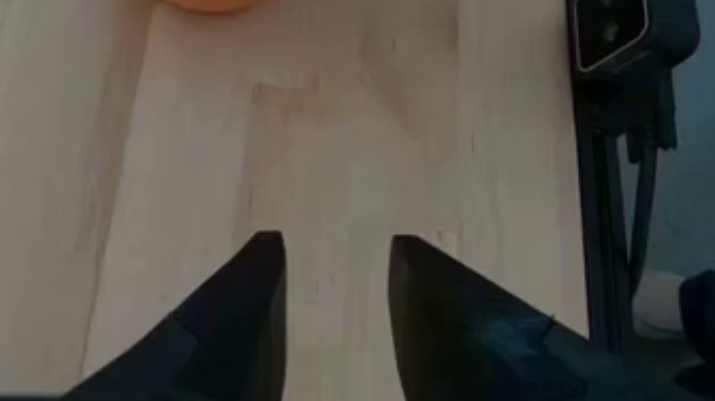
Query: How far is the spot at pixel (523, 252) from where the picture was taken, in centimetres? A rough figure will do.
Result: Somewhere near 30 cm.
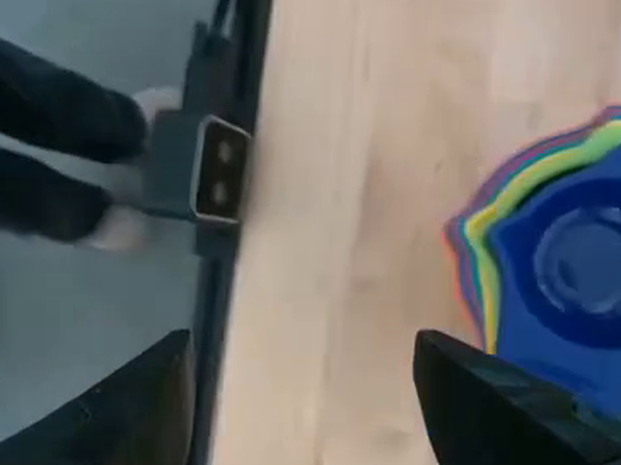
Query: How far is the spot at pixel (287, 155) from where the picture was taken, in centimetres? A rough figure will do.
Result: Somewhere near 27 cm.
